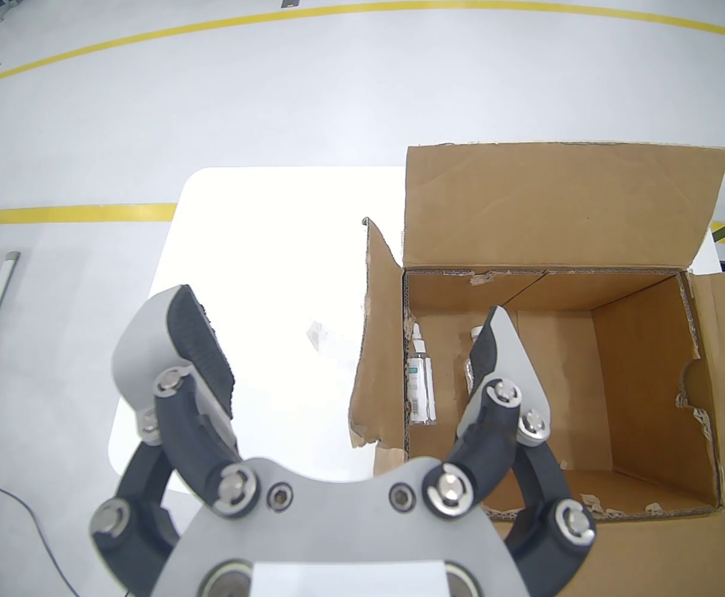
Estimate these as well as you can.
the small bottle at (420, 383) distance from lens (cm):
39.9
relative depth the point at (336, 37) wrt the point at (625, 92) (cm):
23.3
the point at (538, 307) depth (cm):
44.0
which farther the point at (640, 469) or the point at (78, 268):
point at (78, 268)
